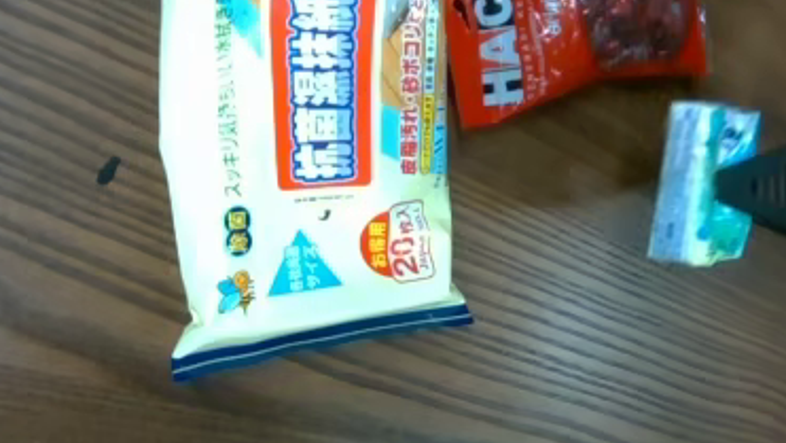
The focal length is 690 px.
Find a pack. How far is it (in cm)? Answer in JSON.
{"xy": [304, 136], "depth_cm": 28.5}
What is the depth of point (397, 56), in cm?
29.3
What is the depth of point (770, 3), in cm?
43.4
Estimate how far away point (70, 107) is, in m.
0.271
